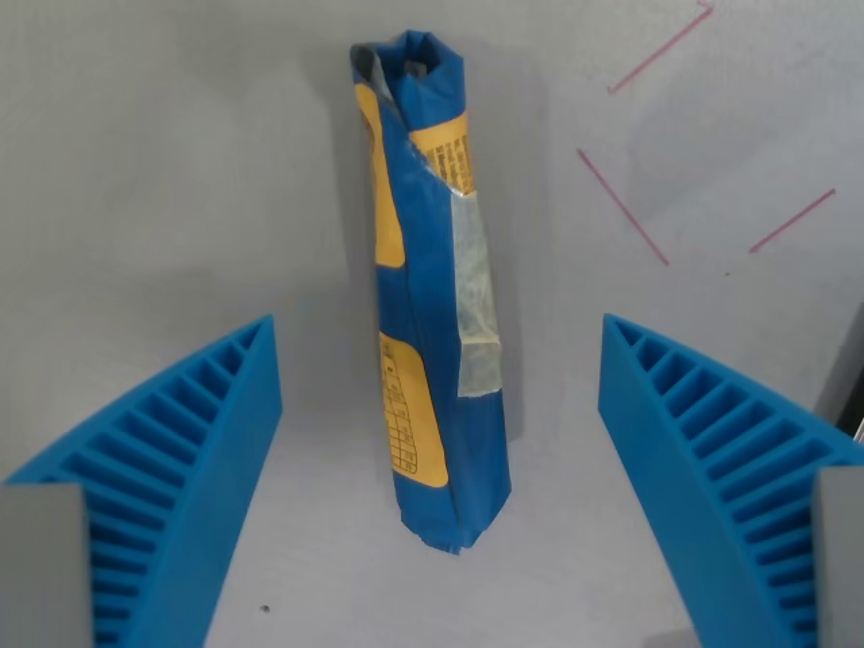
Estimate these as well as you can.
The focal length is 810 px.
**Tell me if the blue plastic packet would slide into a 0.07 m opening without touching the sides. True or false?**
true

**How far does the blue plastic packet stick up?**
It stands 0.037 m high.

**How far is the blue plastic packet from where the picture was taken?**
Estimated at 0.221 m.

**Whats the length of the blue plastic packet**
I'd guess 0.153 m.

